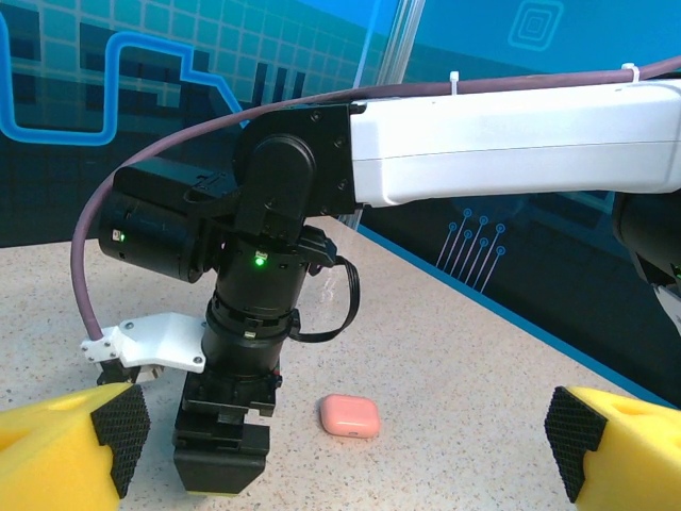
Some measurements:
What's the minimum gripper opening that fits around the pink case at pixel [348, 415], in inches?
around 1.5 in
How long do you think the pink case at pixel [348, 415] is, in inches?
around 2.3 in
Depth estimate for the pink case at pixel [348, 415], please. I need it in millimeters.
around 406 mm
